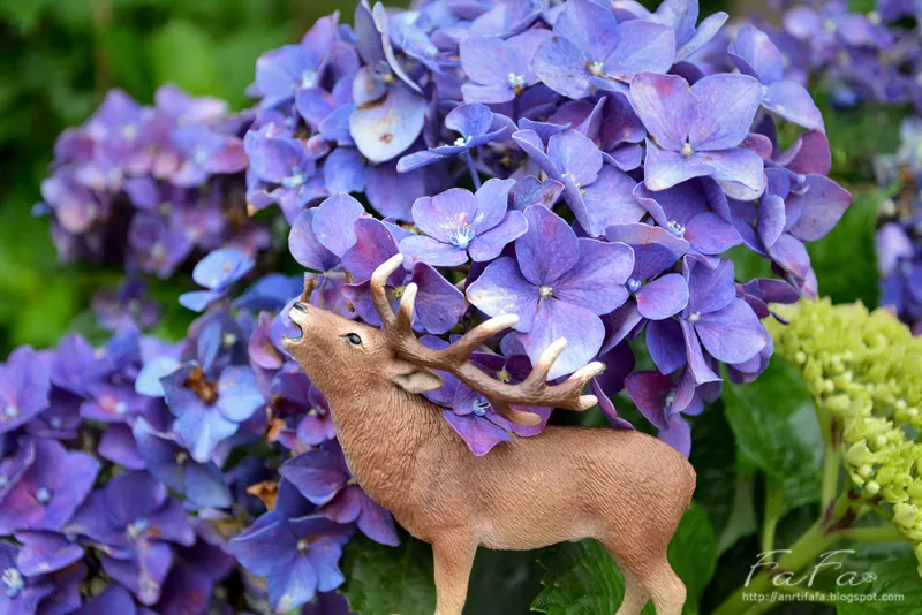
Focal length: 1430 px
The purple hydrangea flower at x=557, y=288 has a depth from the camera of 38.3cm.
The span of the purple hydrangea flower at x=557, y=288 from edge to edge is 3.4cm.
